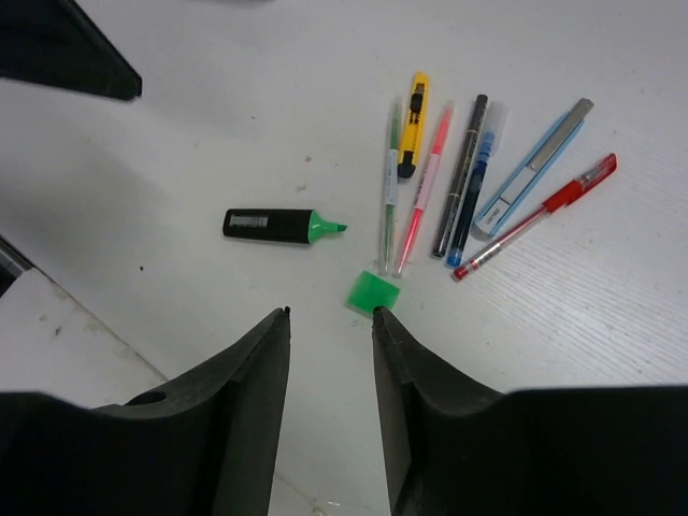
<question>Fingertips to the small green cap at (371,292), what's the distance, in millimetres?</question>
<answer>around 156 mm</answer>
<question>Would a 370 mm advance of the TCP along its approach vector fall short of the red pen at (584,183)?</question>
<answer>no</answer>
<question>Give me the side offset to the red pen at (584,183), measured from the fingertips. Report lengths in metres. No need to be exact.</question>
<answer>right 0.18 m</answer>
